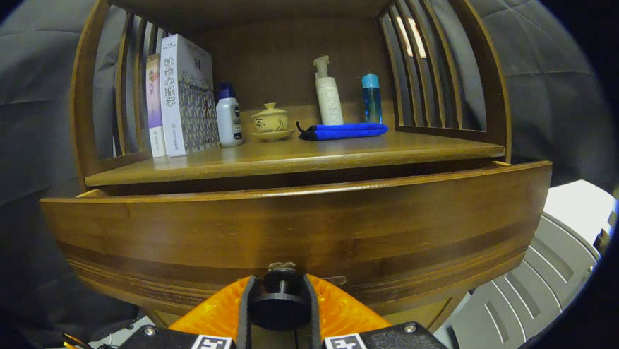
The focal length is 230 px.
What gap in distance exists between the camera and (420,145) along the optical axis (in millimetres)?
247

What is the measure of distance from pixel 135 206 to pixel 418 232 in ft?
0.717

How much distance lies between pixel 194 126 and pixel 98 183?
20.6cm

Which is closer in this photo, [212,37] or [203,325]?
[203,325]

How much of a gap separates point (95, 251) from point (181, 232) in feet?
0.437

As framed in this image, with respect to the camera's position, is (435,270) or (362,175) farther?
(362,175)

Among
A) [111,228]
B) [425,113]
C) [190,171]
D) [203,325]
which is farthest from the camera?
[425,113]

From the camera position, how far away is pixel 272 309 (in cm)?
10.9

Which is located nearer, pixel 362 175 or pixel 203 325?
pixel 203 325

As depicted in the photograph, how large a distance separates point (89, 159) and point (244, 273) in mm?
271

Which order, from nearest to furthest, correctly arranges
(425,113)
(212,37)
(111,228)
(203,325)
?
(203,325), (111,228), (425,113), (212,37)

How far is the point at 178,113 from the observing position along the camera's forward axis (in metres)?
0.308

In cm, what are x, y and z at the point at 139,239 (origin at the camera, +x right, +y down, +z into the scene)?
(-14.0, 6.2, 14.8)

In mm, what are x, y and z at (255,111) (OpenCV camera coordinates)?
(-126, -172, 523)

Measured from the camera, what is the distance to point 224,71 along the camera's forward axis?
49.4 cm

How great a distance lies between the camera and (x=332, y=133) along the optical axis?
37.2cm

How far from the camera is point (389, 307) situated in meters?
0.157

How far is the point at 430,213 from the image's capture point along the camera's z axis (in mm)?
152

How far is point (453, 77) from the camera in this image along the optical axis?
0.274 metres

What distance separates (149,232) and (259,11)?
0.563 meters

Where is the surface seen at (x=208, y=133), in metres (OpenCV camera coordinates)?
(-0.197, -0.094, 0.421)

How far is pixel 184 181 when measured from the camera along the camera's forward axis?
8.37 inches

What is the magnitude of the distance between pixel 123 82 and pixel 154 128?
12.1 cm
